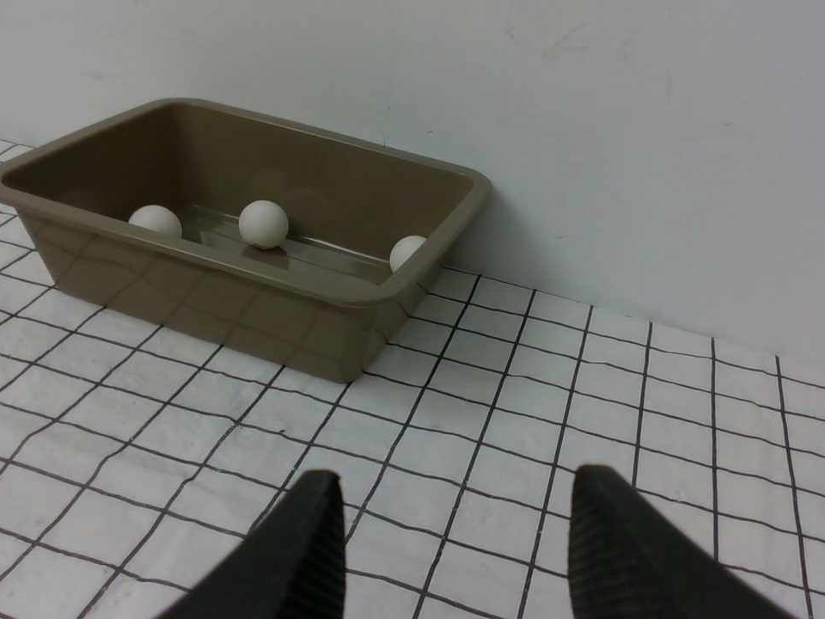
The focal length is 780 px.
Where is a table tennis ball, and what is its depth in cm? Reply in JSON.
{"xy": [263, 220], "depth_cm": 60.0}
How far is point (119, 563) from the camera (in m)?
0.362
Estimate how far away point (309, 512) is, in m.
0.100
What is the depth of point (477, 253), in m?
0.607
